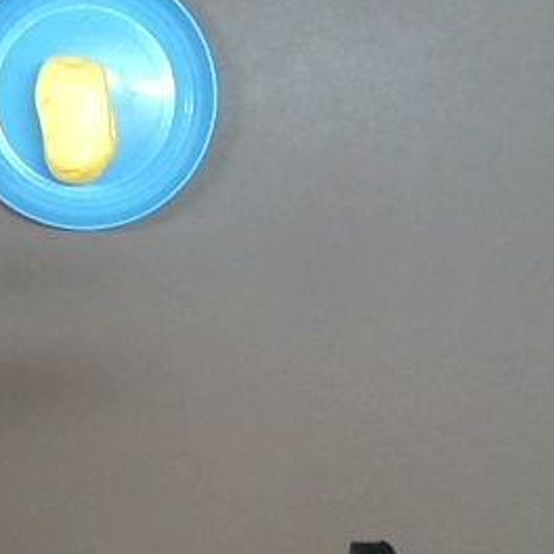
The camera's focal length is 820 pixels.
Question: So which one is bigger in real life, the yellow potato or the light-blue plate near x=101, y=11?
Answer: the light-blue plate

Question: Looking from the yellow potato in the image, is the light-blue plate near x=101, y=11 up or down?
Answer: up

